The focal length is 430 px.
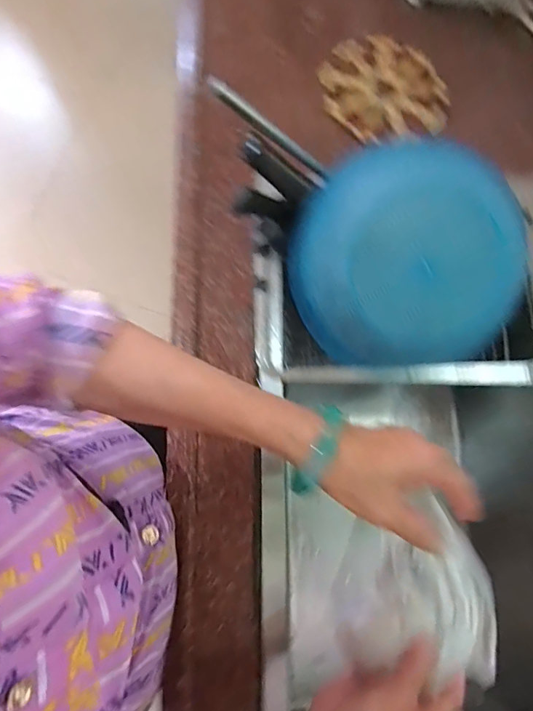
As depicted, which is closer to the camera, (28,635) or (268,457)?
(28,635)

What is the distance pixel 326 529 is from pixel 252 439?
1.420ft

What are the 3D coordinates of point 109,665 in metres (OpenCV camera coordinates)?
(-0.089, 0.176, 0.241)

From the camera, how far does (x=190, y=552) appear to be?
43.5 centimetres

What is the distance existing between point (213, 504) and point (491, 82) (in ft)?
2.242

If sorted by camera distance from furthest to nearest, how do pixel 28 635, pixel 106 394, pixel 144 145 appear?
pixel 144 145 > pixel 106 394 > pixel 28 635

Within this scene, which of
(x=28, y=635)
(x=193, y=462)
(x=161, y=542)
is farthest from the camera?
(x=193, y=462)

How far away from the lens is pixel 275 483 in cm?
60.4

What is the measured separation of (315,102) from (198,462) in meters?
0.468

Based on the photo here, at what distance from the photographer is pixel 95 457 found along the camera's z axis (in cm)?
35.9

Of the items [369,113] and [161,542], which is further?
[369,113]

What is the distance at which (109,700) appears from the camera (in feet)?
0.775

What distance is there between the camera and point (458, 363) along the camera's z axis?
47.3 centimetres

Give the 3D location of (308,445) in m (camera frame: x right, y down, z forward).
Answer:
(0.027, 0.058, 0.274)

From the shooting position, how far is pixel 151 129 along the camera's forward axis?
2025 millimetres

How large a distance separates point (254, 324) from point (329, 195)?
0.156 metres

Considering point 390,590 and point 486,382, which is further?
point 486,382

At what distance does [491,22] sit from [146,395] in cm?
70.6

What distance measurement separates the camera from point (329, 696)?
33.3 cm

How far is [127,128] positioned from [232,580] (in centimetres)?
208.6

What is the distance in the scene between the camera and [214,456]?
18.13 inches

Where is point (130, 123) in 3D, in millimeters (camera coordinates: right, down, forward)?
(-603, -1029, 1988)

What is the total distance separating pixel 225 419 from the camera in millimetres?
279
